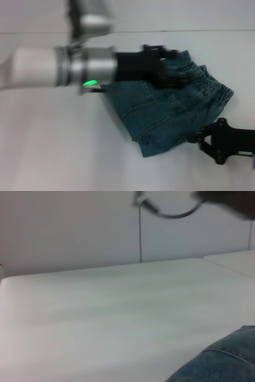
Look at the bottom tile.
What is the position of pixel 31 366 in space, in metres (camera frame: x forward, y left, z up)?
(0.385, 0.125, -0.105)

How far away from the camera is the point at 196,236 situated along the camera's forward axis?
0.88 metres

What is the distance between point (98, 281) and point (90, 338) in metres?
0.29

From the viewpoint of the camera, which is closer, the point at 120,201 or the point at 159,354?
the point at 159,354

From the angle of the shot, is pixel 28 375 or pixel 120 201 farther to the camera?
pixel 120 201

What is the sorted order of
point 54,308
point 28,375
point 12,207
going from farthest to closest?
point 12,207 > point 54,308 > point 28,375

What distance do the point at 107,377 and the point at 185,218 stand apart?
614 mm

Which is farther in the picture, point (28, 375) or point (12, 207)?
point (12, 207)

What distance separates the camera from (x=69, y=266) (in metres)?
0.82

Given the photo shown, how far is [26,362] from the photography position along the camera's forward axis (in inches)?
15.60

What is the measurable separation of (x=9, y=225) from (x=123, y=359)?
0.53 meters

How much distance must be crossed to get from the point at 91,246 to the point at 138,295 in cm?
26.9

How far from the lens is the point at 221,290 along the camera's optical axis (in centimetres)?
62.2

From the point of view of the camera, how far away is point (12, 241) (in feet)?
2.51

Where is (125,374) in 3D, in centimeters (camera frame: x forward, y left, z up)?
(35.4, 0.2, -10.9)

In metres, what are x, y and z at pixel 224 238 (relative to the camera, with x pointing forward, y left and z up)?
(0.908, -0.307, 0.152)

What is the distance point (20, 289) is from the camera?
691 mm

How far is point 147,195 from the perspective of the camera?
0.79 meters

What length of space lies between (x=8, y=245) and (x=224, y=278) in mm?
556

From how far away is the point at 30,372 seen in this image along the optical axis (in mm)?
373

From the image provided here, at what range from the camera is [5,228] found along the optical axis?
0.75 m

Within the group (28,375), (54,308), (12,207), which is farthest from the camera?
(12,207)

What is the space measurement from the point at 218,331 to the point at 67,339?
0.770 feet
